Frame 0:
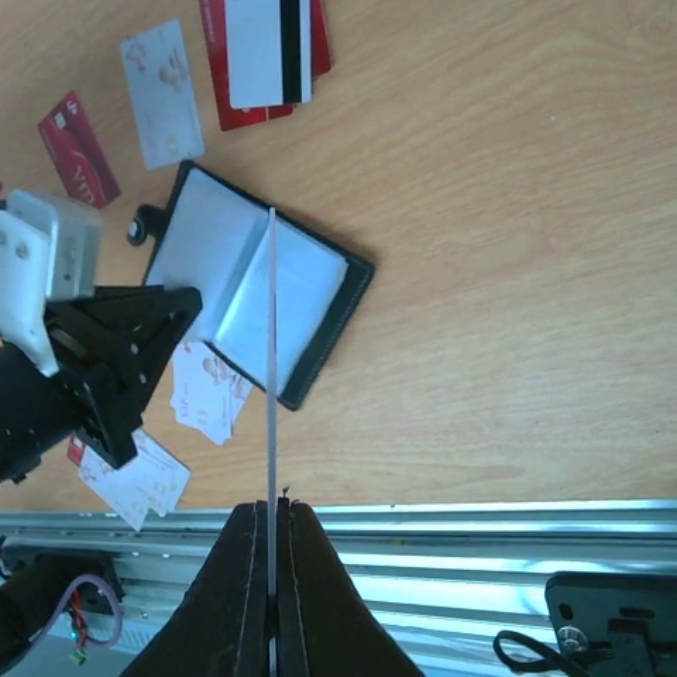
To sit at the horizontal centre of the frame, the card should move right.
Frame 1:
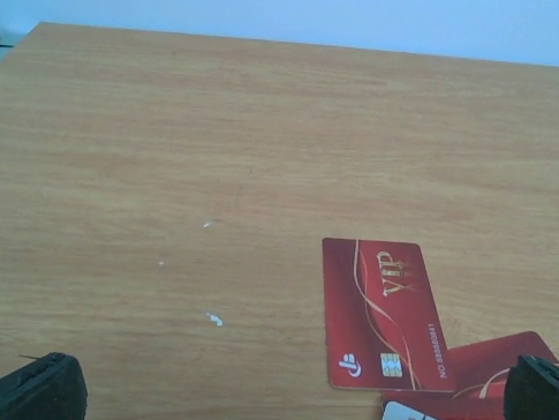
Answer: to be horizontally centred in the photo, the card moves left.
